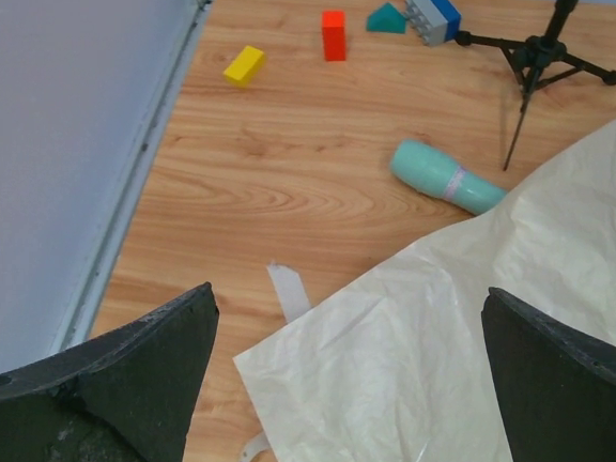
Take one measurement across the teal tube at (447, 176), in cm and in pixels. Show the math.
Actual size ≈ 3.9 cm
Opposite edges: (437, 198), (455, 162)
Size in the image = √((455 − 437)² + (198 − 162)²) = 40 px
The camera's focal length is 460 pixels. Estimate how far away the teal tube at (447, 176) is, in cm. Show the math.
Depth = focal length × actual size ÷ size in the image = 460 × 3.9 ÷ 40 = 44.9 cm
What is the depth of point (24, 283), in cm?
40.7
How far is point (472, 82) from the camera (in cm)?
53.4
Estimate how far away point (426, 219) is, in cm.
46.4
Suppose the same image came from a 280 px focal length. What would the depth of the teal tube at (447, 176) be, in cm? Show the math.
Depth = focal length × actual size ÷ size in the image = 280 × 3.9 ÷ 40 = 27.3 cm
